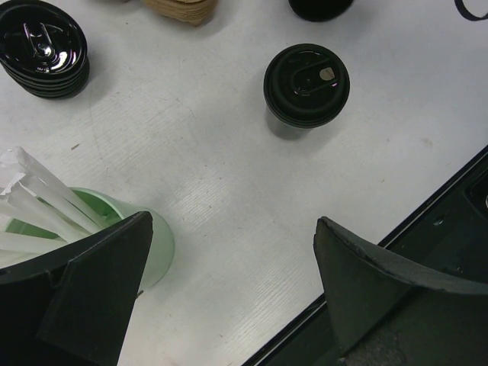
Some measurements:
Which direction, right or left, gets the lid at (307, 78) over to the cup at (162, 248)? left
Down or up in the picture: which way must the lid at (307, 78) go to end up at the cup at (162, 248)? down
